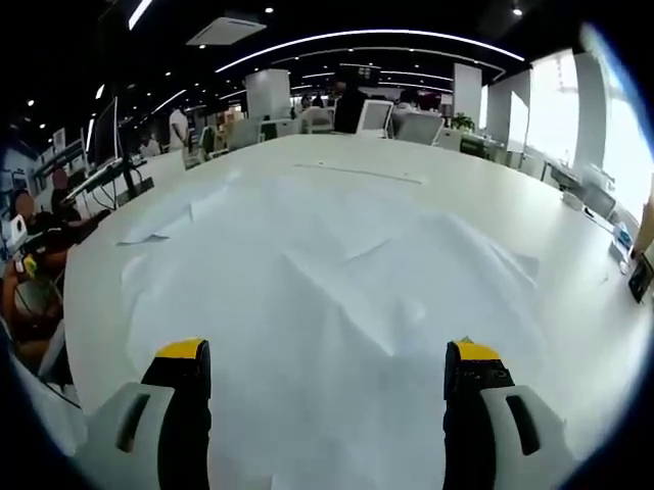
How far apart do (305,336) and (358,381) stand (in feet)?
0.155

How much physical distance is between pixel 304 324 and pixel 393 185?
0.300 metres

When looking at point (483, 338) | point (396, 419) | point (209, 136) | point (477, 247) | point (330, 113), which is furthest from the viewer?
point (330, 113)

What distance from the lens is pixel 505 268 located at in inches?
6.73

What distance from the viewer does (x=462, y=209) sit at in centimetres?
28.1

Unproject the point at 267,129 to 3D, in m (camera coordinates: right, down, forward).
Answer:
(-1.040, -2.054, 3.205)

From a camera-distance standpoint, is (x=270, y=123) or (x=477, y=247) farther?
(x=270, y=123)

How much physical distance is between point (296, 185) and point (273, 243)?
0.177 metres

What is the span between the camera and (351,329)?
139 mm

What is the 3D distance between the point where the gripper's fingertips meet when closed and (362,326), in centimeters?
1.8

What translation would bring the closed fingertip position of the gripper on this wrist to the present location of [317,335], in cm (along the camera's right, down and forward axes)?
(-1.8, 0.4, 0.9)

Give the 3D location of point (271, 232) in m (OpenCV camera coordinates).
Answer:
(-0.065, -0.018, 0.243)

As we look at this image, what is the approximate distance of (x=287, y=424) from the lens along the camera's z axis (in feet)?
0.286

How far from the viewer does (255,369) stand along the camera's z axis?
115 millimetres

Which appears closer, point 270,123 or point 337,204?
point 337,204

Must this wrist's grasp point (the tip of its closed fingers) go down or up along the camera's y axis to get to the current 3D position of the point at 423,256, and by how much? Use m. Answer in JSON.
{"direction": "up", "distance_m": 0.047}

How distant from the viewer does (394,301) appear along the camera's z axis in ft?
0.511

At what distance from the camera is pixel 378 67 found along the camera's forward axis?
2.092m

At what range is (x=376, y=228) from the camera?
242 mm

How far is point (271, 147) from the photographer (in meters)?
0.752

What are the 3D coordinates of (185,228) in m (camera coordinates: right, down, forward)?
(-0.209, -0.029, 0.266)

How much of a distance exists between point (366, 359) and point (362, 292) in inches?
2.27

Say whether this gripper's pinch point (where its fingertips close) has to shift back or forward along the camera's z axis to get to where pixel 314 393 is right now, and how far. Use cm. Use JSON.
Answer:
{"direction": "back", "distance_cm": 2.4}

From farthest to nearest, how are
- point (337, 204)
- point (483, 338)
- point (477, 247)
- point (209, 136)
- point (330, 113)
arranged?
1. point (330, 113)
2. point (209, 136)
3. point (337, 204)
4. point (477, 247)
5. point (483, 338)

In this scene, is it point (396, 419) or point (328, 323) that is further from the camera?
point (328, 323)

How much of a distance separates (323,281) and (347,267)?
0.027 m

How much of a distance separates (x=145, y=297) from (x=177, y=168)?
2139 mm
